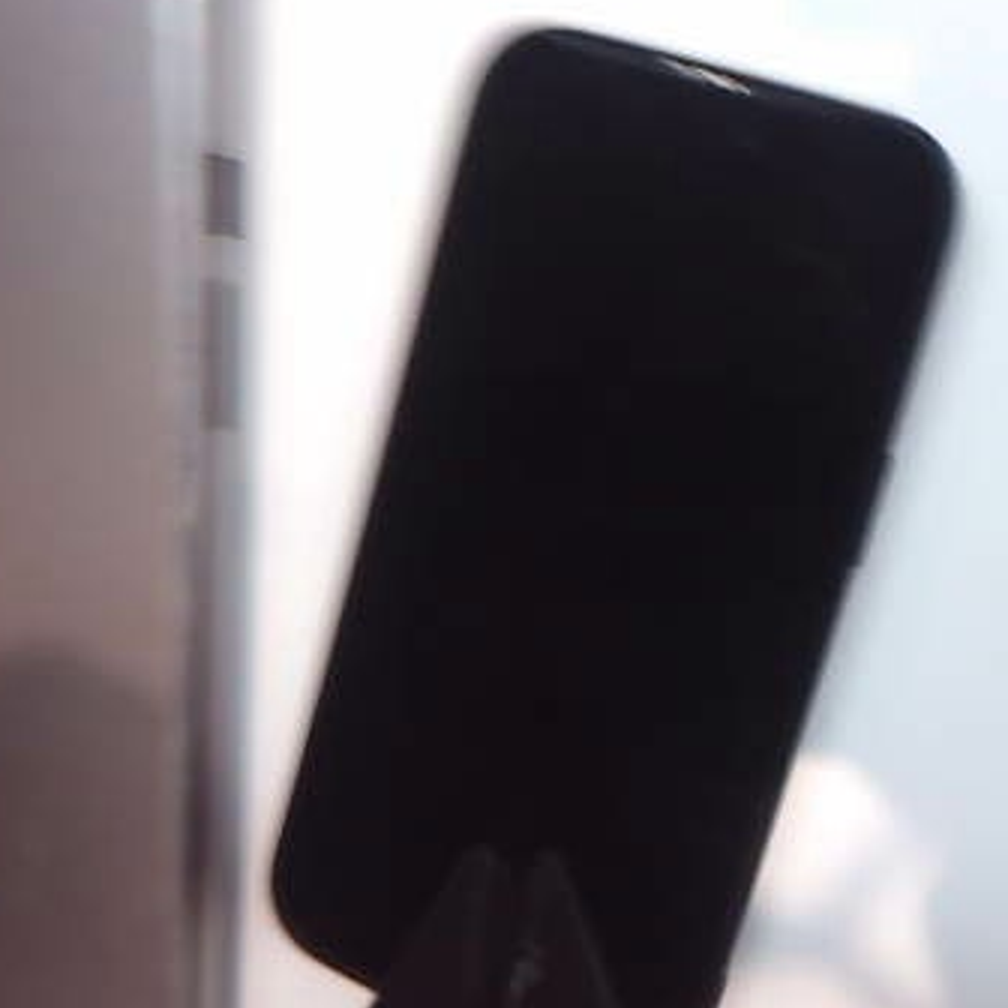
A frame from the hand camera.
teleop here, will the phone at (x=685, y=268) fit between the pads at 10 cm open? yes
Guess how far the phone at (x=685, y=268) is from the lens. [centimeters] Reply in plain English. About 21.3 cm.
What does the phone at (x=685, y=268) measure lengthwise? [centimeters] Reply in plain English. About 13.1 cm, I think.
